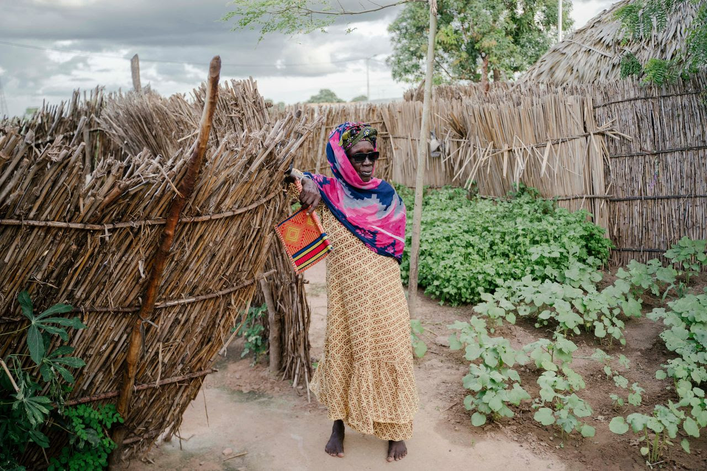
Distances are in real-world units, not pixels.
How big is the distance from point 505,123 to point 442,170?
158 centimetres

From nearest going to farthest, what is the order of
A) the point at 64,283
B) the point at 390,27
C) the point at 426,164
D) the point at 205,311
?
1. the point at 64,283
2. the point at 205,311
3. the point at 426,164
4. the point at 390,27

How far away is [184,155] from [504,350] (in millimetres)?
2224

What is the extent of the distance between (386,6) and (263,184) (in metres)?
2.08

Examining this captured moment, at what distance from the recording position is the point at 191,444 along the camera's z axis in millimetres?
3156

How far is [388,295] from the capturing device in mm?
2854

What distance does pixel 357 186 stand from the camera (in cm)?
282

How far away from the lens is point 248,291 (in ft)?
9.10

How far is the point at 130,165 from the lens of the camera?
86.2 inches

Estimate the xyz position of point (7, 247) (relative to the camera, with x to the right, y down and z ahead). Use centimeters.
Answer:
(-127, 4, 198)

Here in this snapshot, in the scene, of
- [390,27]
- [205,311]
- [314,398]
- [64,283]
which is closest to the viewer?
[64,283]

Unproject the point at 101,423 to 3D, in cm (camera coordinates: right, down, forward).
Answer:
(-117, 87, 251)

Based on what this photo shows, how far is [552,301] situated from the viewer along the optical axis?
4.03m

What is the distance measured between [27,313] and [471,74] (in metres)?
18.6

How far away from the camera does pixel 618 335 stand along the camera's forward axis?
387 centimetres

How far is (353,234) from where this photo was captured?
2812 millimetres

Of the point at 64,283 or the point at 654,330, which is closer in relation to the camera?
the point at 64,283

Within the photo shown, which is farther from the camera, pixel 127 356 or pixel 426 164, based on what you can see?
pixel 426 164

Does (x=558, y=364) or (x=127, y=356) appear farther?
(x=558, y=364)

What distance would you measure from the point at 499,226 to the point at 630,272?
1570 mm

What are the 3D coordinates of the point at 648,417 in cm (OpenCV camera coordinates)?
(149, 92, 273)

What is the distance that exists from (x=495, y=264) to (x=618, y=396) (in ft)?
7.02

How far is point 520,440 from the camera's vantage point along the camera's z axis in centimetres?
312
